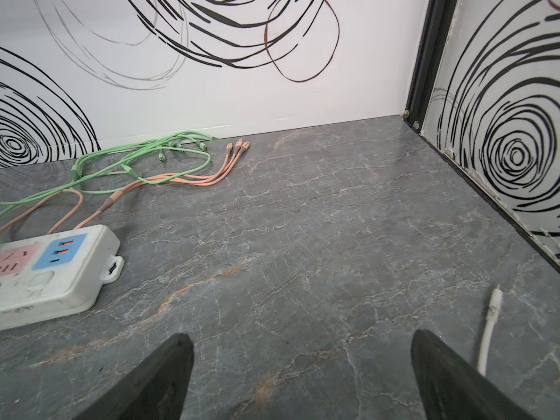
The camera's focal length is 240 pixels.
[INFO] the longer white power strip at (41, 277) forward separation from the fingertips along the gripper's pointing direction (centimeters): 9
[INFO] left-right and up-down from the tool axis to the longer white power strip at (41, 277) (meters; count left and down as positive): (0.22, 0.05)
